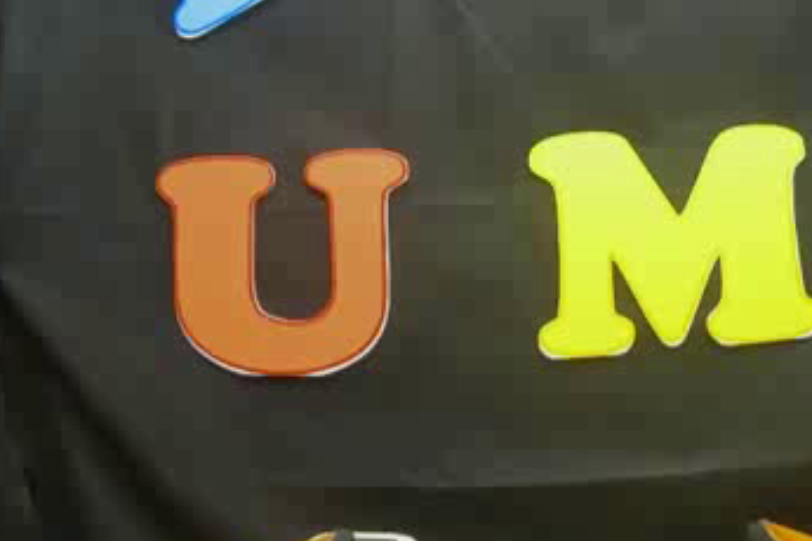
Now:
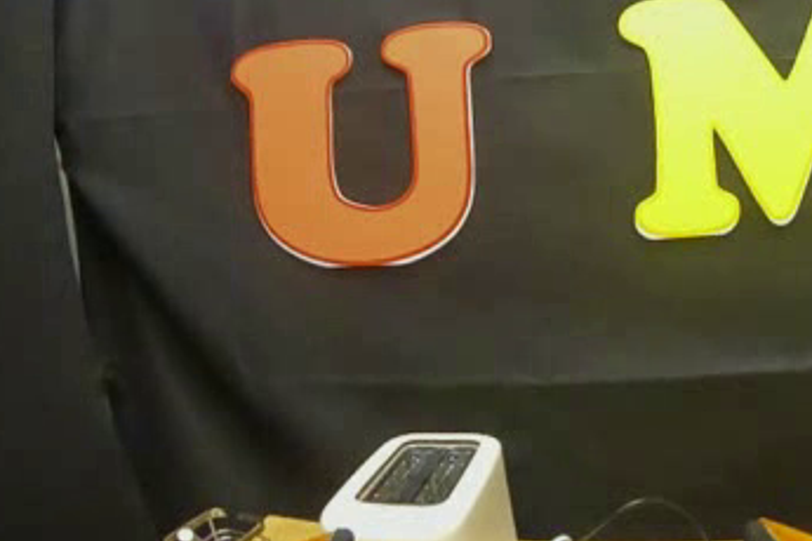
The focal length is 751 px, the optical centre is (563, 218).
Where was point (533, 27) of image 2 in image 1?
[448, 157]
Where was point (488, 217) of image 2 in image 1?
[400, 335]
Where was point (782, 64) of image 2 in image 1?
[677, 200]
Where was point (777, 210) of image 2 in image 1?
[669, 333]
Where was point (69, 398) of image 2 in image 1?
out of view
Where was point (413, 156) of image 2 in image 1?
[331, 274]
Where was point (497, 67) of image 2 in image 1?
[414, 194]
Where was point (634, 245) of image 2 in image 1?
[536, 364]
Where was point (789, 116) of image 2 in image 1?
[682, 247]
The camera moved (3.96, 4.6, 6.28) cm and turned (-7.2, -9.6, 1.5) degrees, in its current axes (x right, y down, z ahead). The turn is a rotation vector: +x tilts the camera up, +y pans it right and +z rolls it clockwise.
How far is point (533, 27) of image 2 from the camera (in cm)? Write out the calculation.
Match in image 1: (448, 157)
Lens distortion: too large to triangulate
Depth ≈ 78.9 cm
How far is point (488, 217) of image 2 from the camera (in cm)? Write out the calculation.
Match in image 1: (400, 335)
Lens distortion: too large to triangulate
Depth ≈ 79.4 cm
